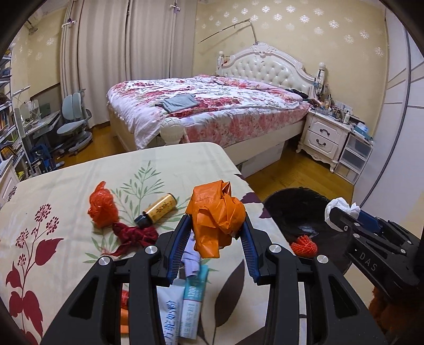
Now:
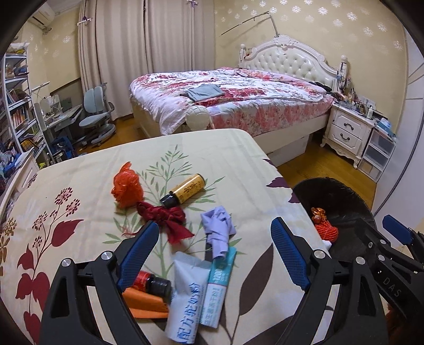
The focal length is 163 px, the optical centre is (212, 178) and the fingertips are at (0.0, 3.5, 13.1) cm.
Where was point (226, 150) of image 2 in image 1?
[198, 166]
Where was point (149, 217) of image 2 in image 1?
[125, 238]
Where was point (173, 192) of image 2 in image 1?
[146, 212]
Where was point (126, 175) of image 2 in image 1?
[100, 196]
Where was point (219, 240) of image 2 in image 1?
[190, 260]
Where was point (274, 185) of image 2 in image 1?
[244, 201]
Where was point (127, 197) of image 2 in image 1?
[102, 218]
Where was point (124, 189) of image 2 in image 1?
[99, 209]
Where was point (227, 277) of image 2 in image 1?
[201, 294]
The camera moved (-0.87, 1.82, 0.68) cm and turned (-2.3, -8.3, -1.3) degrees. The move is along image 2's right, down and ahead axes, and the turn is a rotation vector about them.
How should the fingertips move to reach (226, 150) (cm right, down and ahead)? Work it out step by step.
Same point in image 1: (198, 166)
Lens distortion: small
With the camera's turn undone = (198, 166) rotated by (2.3, 8.3, 1.3) degrees = (222, 159)
Disparity in y = 159 - 150 = 9 px, too small to triangulate
Estimated depth ≈ 33.4 cm
Right of the camera = (x - centre x) × depth / focal length = (226 - 212) × 33.4 / 163 = 2.9 cm
Down from the camera = (y - centre y) × depth / focal length = (150 - 178) × 33.4 / 163 = -5.7 cm
From the fingertips = (right, down, depth) - fingertips = (2.9, -5.7, 33.4) - (0.0, 3.5, 13.1) = (2.9, -9.2, 20.3) cm
Between the fingers? no
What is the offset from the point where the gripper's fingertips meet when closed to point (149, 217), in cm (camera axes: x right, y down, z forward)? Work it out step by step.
Same point in image 1: (125, 238)
Lens distortion: too large to triangulate
Estimated depth ≈ 19.0 cm
Right of the camera ≈ -8.0 cm
Down from the camera ≈ 4.9 cm
From the fingertips = (right, down, depth) - fingertips = (-8.0, 4.9, 19.0) - (0.0, 3.5, 13.1) = (-8.0, 1.4, 5.9) cm
Between the fingers? no
